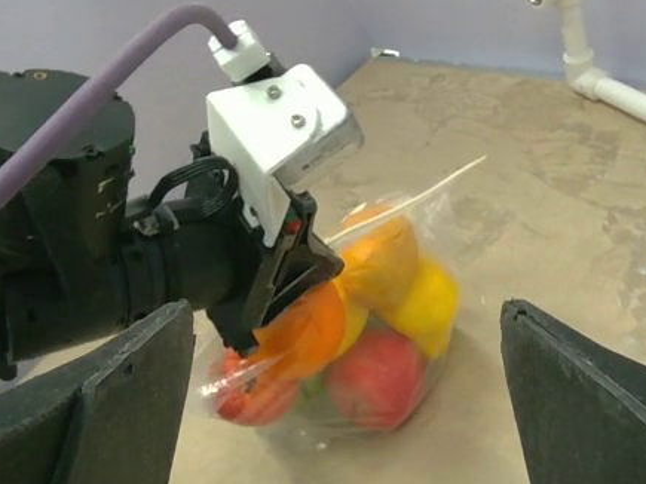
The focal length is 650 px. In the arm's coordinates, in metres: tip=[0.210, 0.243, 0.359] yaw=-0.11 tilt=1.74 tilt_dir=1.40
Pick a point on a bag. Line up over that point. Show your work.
Bag: at (336, 377)
Where the gripper would land: below the image
Offset right in the image ≈ -0.102 m
Offset up in the image ≈ 0.196 m
Image right, in the arm's axes = (cos(yaw), sin(yaw)) = (cos(-0.11), sin(-0.11)) = (0.994, -0.110)
Image up, in the arm's axes = (-sin(yaw), cos(yaw)) = (0.110, 0.994)
Move = offset right × image right + offset up × image up = -0.102 × (0.994, -0.110) + 0.196 × (0.110, 0.994) = (-0.080, 0.206) m
New position = tip + move = (0.210, 0.243) + (-0.080, 0.206) = (0.130, 0.449) m
Length of the move = √((-0.080)² + 0.206²) = 0.221 m
Lined up already (within 0.02 m)? 0.221 ≥ 0.02, so no
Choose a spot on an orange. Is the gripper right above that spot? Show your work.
Orange: at (380, 257)
Where the gripper would land: below the image
Offset right in the image ≈ -0.045 m
Offset up in the image ≈ 0.238 m
Image right, in the arm's axes = (cos(yaw), sin(yaw)) = (cos(-0.11), sin(-0.11)) = (0.994, -0.110)
Image up, in the arm's axes = (-sin(yaw), cos(yaw)) = (0.110, 0.994)
Move = offset right × image right + offset up × image up = -0.045 × (0.994, -0.110) + 0.238 × (0.110, 0.994) = (-0.019, 0.242) m
New position = tip + move = (0.210, 0.243) + (-0.019, 0.242) = (0.191, 0.485) m
Length of the move = √((-0.019)² + 0.242²) = 0.243 m
Lined up (within 0.02 m)? 0.243 ≥ 0.02, so no
